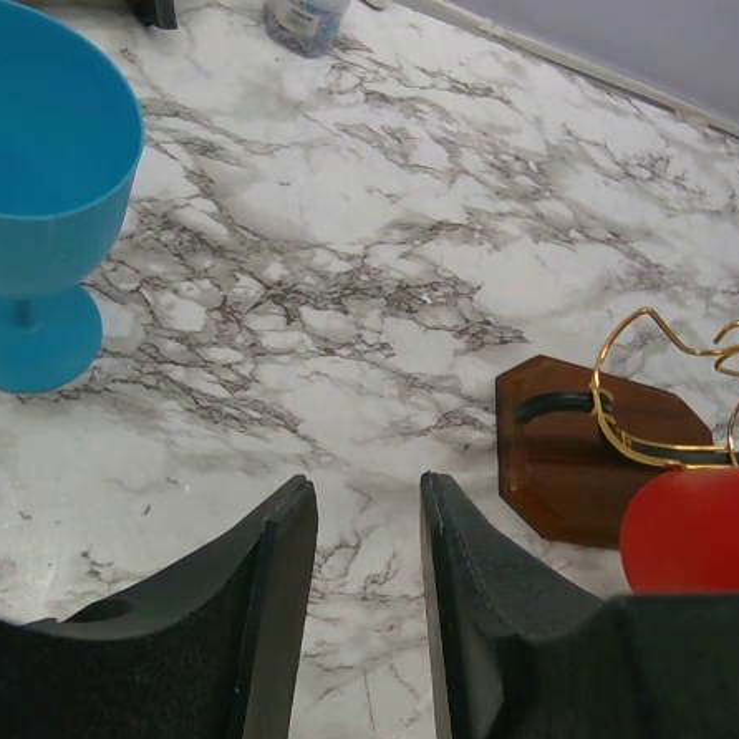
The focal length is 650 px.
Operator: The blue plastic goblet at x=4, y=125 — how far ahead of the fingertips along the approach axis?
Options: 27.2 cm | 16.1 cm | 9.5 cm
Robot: 16.1 cm
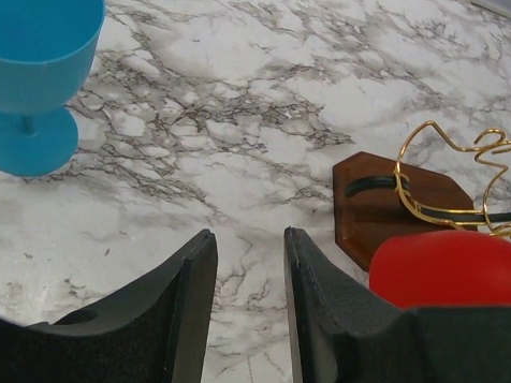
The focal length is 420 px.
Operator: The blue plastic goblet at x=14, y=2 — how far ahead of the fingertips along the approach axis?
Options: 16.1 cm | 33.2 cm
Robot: 16.1 cm
